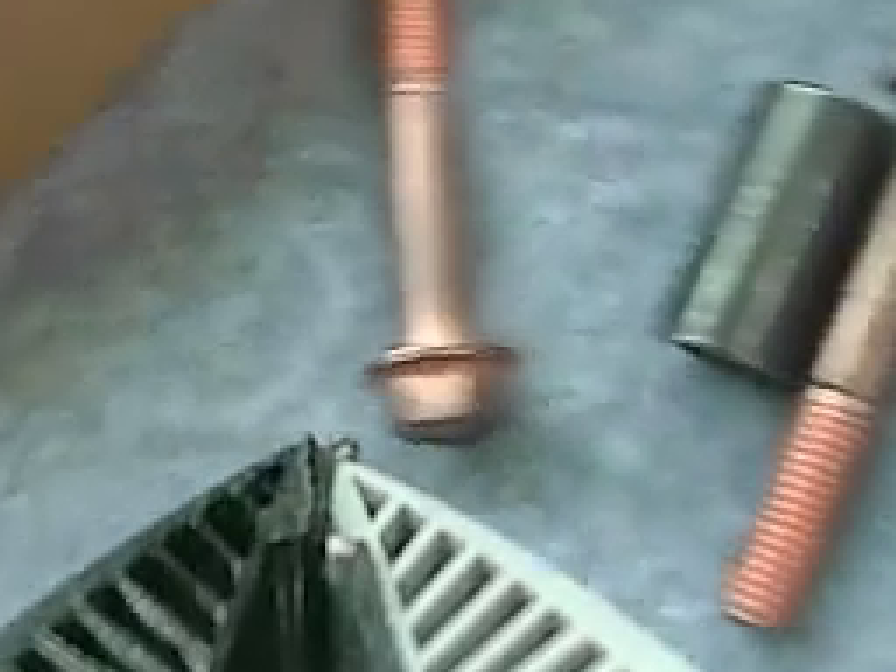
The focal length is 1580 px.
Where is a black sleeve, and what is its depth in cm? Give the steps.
Pixel: (782, 229)
Opposite edges: (724, 366), (839, 95)
Size in the image = sqrt((839 - 724)^2 + (366 - 95)^2) = 294 px
Real size ≈ 3.4 cm
Distance = focal length * real size / size in the image = 1580 * 3.4 / 294 = 18.3 cm
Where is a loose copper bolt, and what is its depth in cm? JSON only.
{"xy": [421, 159], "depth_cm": 20.4}
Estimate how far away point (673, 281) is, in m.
0.200
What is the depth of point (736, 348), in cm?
18.1
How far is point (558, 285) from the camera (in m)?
0.205
